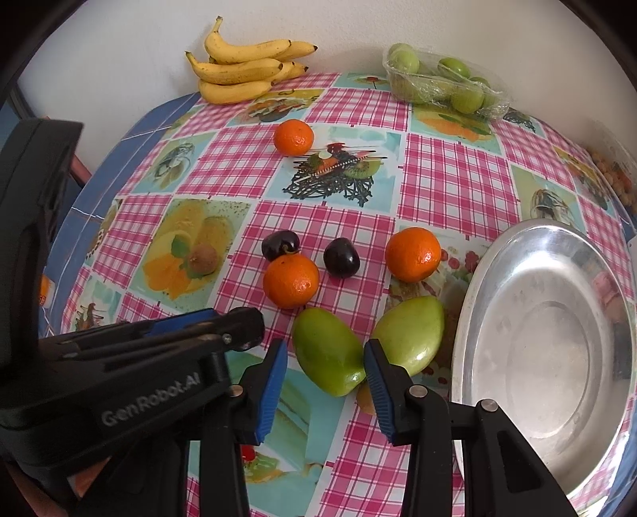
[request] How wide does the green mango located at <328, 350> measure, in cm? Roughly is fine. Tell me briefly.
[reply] Side to side, the width of the green mango located at <328, 350> is about 4 cm.
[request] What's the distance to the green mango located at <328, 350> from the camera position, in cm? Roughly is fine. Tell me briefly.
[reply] The distance from the camera to the green mango located at <328, 350> is 13 cm.
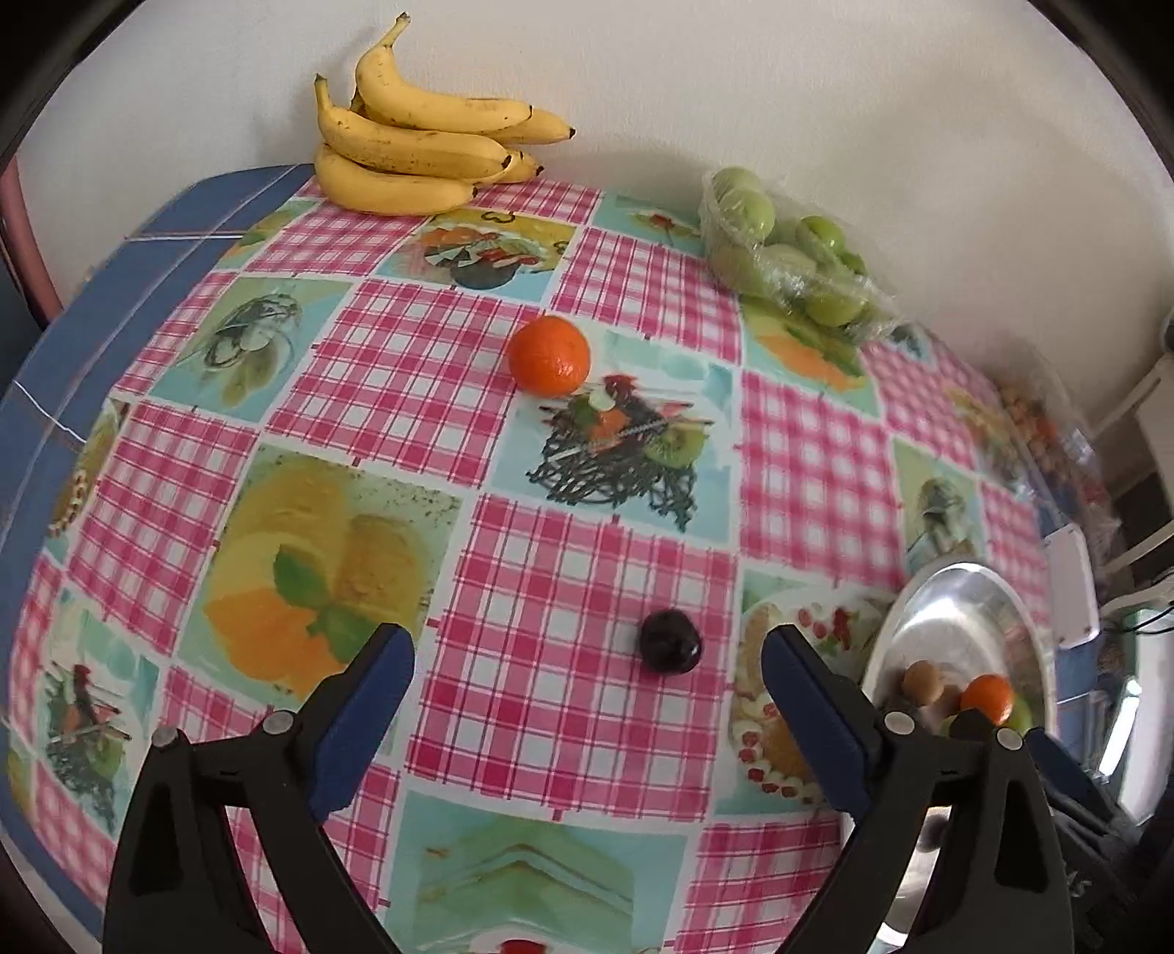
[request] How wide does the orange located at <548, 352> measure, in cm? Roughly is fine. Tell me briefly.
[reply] Side to side, the width of the orange located at <548, 352> is about 4 cm.
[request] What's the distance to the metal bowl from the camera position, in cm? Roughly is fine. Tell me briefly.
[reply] The distance from the camera to the metal bowl is 21 cm.
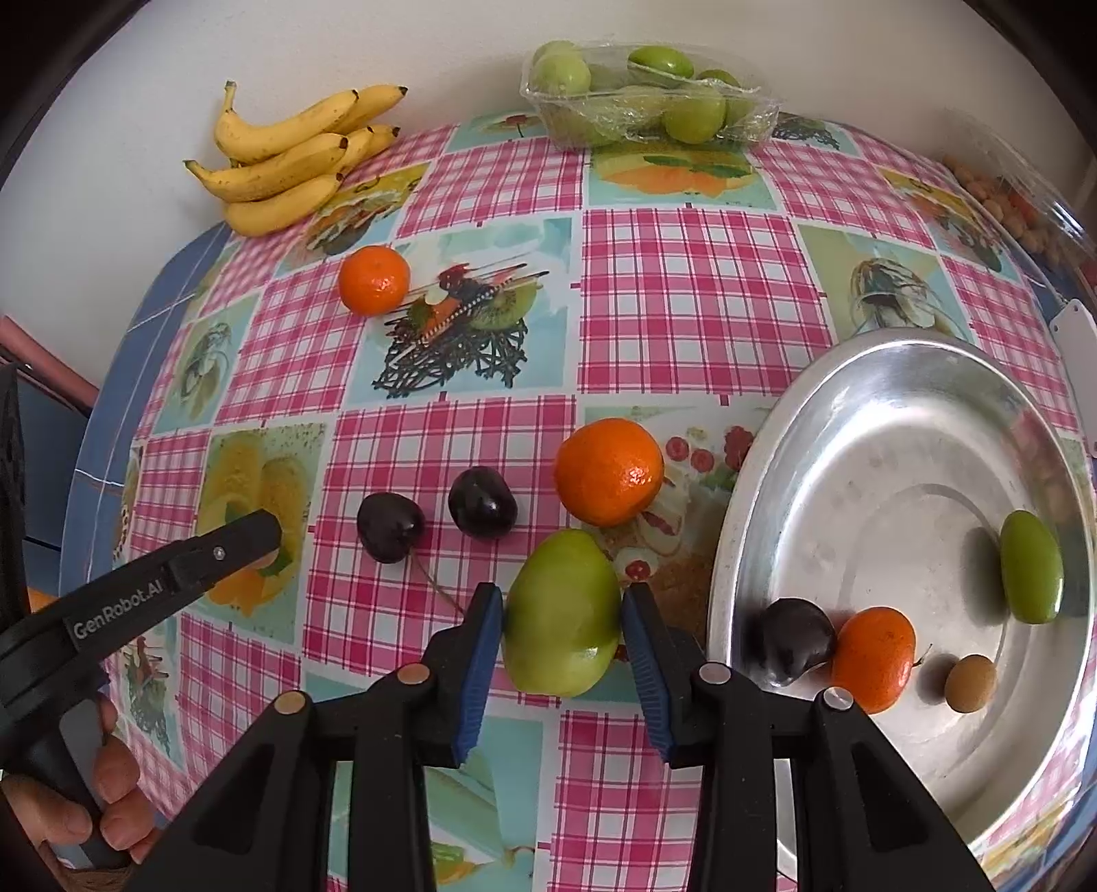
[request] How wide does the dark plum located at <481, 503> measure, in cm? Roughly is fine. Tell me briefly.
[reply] Side to side, the width of the dark plum located at <481, 503> is about 2 cm.
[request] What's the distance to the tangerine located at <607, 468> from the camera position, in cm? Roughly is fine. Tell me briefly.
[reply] The distance from the camera to the tangerine located at <607, 468> is 13 cm.
